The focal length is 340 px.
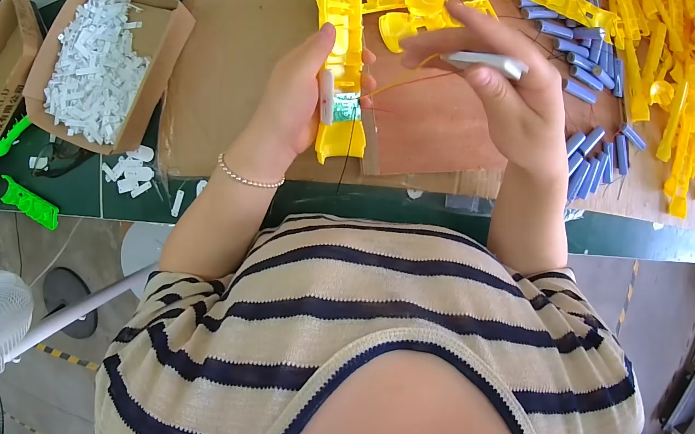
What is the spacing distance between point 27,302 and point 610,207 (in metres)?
0.89

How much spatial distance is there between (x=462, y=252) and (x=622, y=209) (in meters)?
0.44

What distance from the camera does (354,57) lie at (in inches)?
11.34

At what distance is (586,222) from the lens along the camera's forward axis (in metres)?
0.45

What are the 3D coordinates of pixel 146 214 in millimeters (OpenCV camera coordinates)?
(-284, -6, 415)

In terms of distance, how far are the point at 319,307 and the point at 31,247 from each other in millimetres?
1537

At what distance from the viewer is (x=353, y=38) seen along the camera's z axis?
0.28 m

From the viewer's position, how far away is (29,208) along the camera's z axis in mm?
380

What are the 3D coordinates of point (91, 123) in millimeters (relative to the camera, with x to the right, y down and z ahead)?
(-336, -132, 339)

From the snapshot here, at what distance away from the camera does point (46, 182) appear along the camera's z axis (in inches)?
15.30

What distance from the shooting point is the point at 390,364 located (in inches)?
7.31

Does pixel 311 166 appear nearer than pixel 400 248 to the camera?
No

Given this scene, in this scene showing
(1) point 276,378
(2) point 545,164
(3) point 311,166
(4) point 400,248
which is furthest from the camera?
(3) point 311,166

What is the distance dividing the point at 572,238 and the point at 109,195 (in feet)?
2.33

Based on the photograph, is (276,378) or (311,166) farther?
(311,166)

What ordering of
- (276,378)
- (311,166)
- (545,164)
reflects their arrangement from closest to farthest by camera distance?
(276,378)
(545,164)
(311,166)

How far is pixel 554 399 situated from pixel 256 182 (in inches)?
11.45

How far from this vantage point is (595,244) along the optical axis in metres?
0.46

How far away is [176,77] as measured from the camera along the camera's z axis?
379mm

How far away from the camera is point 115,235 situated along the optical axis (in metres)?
1.09

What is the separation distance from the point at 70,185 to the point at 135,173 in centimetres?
13.7

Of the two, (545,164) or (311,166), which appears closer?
(545,164)

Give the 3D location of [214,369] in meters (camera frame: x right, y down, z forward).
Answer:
(-0.081, 0.094, 0.179)
